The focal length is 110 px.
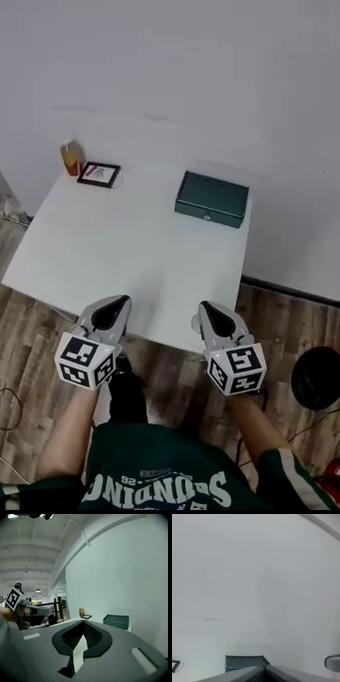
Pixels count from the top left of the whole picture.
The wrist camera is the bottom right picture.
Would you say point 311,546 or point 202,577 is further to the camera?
point 311,546

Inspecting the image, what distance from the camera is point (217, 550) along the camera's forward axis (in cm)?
64.6

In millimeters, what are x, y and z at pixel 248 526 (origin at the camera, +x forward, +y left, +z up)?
(732, 56, 515)

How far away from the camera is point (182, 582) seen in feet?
1.854

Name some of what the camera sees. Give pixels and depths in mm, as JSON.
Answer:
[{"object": "box", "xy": [244, 661], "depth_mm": 537}]

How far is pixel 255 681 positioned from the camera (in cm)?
7.8

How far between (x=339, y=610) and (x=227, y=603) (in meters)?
1.021

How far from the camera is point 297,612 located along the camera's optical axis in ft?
2.485

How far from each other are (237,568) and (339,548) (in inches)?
46.87

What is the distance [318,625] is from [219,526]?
1.031 metres

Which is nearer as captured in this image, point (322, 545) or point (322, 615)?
point (322, 615)

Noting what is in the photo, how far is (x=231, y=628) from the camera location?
61.3 cm

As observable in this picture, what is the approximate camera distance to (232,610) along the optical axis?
0.628 m

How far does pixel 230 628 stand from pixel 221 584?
26.2 cm

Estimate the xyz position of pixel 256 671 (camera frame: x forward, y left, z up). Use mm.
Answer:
(84, 0, -65)

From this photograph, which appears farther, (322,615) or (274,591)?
(322,615)

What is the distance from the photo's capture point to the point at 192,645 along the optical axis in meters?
0.534

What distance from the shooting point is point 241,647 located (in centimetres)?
61.3
